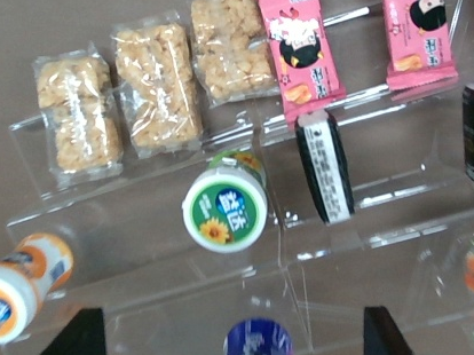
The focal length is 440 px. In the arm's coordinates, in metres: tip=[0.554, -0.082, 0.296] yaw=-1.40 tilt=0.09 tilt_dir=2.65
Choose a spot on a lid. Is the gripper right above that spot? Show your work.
Lid: at (223, 205)
Spot straight below the gripper: (263, 200)
Offset right in the picture ~ -0.026 m
Offset up in the picture ~ -0.003 m
Picture right, in the arm's axes = (cos(yaw), sin(yaw)) = (cos(-1.40), sin(-1.40)) = (0.170, -0.985)
Picture up, in the arm's axes = (-sin(yaw), cos(yaw)) = (0.985, 0.170)
Move = offset right * picture right + offset up * picture up = -0.026 * (0.170, -0.985) + (-0.003) * (0.985, 0.170) = (-0.007, 0.025) m
Target = tip + move = (0.554, -0.082) + (-0.007, 0.025) = (0.547, -0.057) m
Length of the move = sqrt((-0.007)**2 + 0.025**2) = 0.026 m
Lined up (within 0.02 m)? 0.026 >= 0.02, so no
